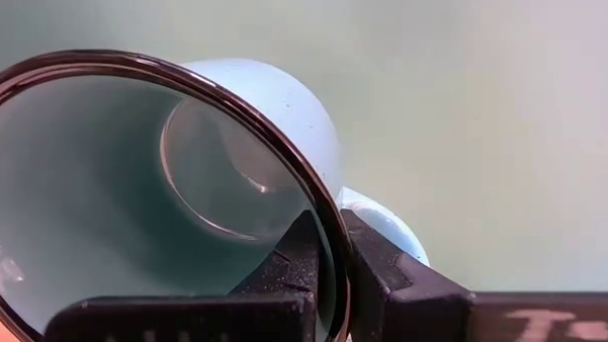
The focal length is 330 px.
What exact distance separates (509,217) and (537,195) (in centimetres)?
3.0

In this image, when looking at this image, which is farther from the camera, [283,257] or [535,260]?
[535,260]

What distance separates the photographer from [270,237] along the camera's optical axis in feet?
0.52

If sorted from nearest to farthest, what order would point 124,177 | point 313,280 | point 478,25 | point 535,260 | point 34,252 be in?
point 313,280, point 34,252, point 124,177, point 478,25, point 535,260

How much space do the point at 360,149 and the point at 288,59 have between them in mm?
102

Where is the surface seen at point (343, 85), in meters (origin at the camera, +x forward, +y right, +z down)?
(0.289, 0.035, -0.075)

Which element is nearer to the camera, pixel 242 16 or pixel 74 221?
pixel 74 221

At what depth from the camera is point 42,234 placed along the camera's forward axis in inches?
4.57

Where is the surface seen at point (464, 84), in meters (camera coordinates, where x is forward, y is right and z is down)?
(0.278, 0.136, -0.073)

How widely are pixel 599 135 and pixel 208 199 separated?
31.8cm

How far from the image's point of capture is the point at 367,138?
29.7 centimetres

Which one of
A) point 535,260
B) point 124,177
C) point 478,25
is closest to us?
point 124,177

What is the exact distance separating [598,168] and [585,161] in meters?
0.01

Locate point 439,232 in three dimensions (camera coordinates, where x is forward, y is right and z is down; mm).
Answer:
(307, 127, 57)

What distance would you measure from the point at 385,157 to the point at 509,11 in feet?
0.49

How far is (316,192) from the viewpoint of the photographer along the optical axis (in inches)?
3.09

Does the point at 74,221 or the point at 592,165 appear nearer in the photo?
the point at 74,221

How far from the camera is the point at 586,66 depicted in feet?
0.87

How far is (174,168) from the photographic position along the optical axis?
0.16m

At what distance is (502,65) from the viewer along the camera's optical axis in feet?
0.89

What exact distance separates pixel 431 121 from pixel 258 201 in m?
0.19

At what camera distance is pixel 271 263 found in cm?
7.0

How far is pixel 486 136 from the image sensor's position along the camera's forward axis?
284 mm
